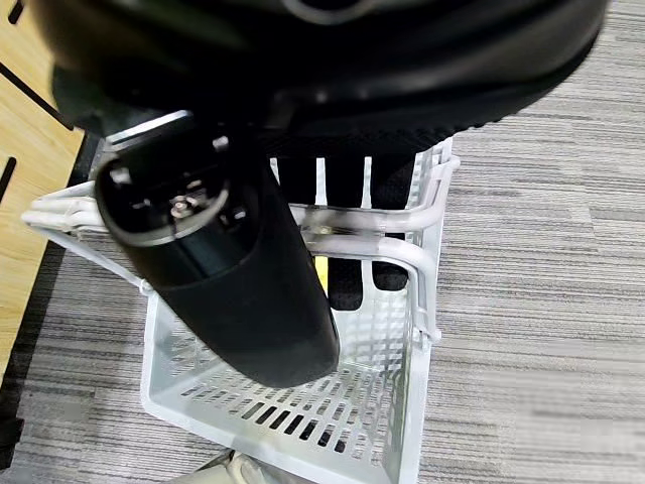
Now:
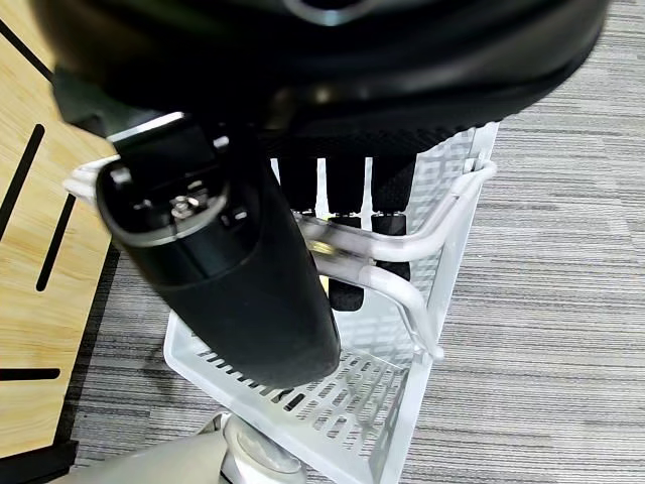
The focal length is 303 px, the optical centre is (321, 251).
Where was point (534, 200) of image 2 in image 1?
[496, 185]
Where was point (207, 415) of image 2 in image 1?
hidden
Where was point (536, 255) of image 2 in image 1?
[493, 242]
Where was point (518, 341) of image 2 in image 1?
[468, 327]
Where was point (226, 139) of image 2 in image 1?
on the gripper
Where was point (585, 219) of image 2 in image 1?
[546, 205]
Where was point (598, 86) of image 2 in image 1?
hidden
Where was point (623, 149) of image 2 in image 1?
[592, 134]
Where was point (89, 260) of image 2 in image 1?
[30, 239]
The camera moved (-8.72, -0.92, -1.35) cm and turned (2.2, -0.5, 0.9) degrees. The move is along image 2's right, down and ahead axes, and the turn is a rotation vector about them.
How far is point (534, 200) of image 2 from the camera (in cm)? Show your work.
Same point in image 1: (496, 185)
Lens distortion: small
With the camera's turn undone = (496, 185) rotated by (-2.2, 0.5, -0.9) degrees = (497, 194)
Parallax in x = 497 − 534 = -37 px
Pixels from centre = 497 − 321 = 176 px
Depth = (focal length × move right − pixels from centre × move ahead) / parallax = (303 × (-8.72) − 176 × (-1.35)) / (-37) = (-2642.16 − (-237.6)) / (-37) = -2404.56 / (-37) = 65.0 cm
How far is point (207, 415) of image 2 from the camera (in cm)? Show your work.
Same point in image 1: hidden, so can't triangulate
Depth ≈ 54.3 cm
